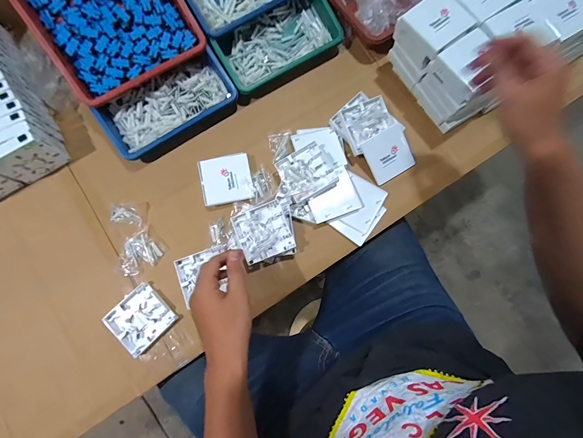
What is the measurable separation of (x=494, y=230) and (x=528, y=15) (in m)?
1.00

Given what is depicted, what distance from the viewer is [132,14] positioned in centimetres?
50.3

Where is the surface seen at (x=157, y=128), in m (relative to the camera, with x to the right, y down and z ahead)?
(-0.251, -0.169, 0.534)

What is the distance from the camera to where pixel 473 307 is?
44.43 inches

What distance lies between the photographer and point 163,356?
476mm

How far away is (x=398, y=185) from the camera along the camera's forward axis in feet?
1.73

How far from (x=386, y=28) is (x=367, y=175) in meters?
0.30

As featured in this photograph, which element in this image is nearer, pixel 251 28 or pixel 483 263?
pixel 251 28

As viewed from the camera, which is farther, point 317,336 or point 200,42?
point 200,42

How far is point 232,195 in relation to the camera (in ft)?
1.67

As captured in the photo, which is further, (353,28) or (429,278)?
(353,28)

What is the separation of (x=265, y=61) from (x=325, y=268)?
42.2 centimetres

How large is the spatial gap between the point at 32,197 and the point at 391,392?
2.225ft

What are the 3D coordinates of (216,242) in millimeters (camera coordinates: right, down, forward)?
(-131, 41, 500)

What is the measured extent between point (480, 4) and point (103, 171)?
28.12 inches

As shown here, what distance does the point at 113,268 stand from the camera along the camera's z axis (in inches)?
20.02

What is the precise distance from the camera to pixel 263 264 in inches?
19.75

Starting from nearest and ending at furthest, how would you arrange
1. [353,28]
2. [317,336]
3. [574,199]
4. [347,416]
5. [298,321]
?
1. [347,416]
2. [574,199]
3. [317,336]
4. [353,28]
5. [298,321]

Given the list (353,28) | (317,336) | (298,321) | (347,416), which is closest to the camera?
(347,416)

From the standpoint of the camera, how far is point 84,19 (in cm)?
49.4

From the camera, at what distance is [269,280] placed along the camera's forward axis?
1.606 feet

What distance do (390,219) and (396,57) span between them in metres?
0.31

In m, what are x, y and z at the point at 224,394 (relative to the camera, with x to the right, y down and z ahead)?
(-0.074, 0.194, 0.316)
